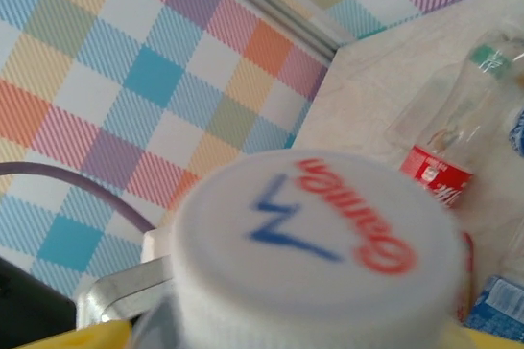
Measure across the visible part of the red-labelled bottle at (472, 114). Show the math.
True span ≈ 5.8 cm
Opposite edges: (447, 99), (497, 129)
Span in pixels = √((497 - 447)² + (129 - 99)²) = 58 px
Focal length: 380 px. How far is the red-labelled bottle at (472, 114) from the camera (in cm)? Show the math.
Depth = focal length × true span / span in pixels = 380 × 5.8 / 58 = 38.0 cm
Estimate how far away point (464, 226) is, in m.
0.366
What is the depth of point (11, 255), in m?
0.650
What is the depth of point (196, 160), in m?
0.759
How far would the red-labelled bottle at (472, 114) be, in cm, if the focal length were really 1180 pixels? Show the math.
Depth = focal length × true span / span in pixels = 1180 × 5.8 / 58 = 118.0 cm
